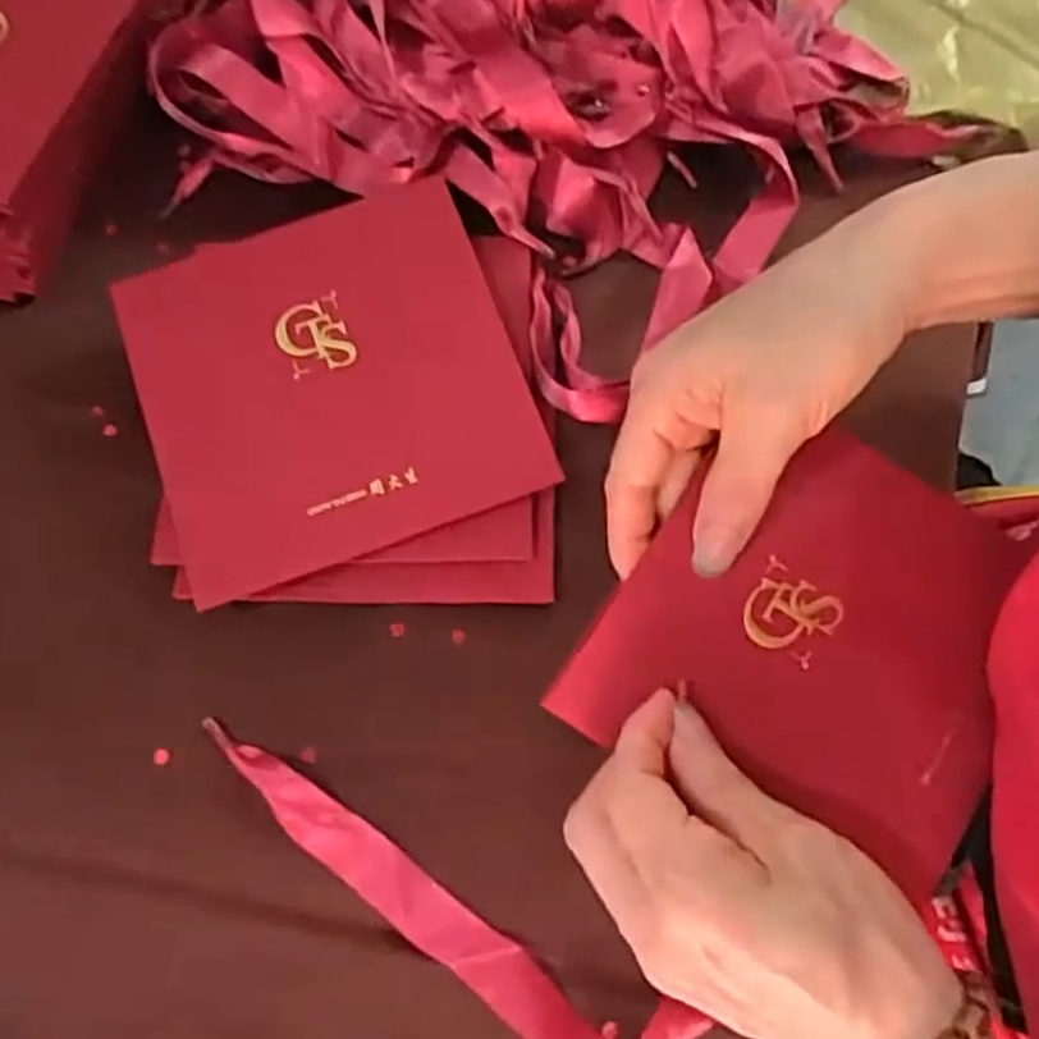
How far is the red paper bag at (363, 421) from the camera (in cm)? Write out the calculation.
Edges: (156, 534), (544, 421)
True size ~ 15.3 cm
Size in pixels = sqrt((544 - 156)**2 + (534 - 421)**2) = 404 px
Focal length ~ 920 px
Distance from the camera = focal length * true size / size in pixels = 920 * 15.3 / 404 = 34.8 cm
